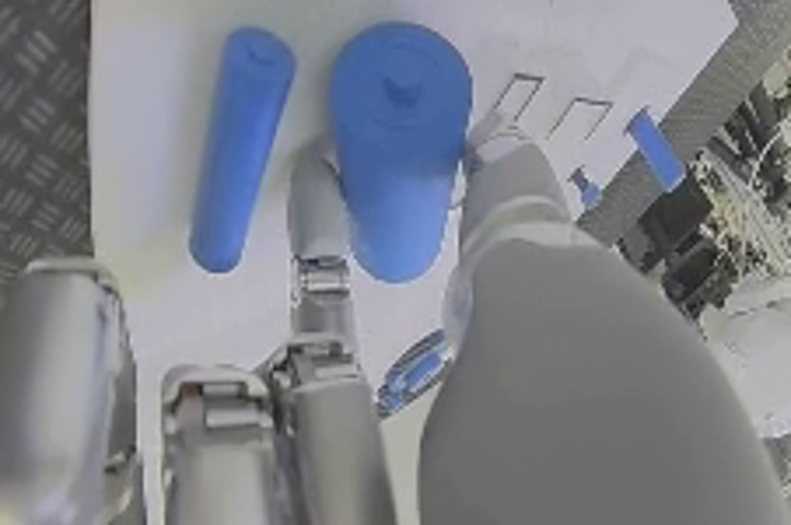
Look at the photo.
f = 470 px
Question: Sanity check: how long is the blue rod at column 239, row 152 really in metres? Return JSON.
Answer: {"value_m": 0.052}

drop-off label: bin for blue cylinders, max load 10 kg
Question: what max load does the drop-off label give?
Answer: the label gives a max load of 10 kg.

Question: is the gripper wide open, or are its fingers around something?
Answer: around something

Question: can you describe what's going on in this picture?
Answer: a grey robotic hand is reaching over a white surface, with its fingers on either side of a thick blue cylinder. a thinner blue cylinder is off to the left, and a few smaller blue pieces are on the right. there's dark patterned flooring in one corner and a jumble of cables and parts in the background.

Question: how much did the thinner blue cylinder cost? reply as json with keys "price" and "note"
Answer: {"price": null, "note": "can't tell the price from a photo"}

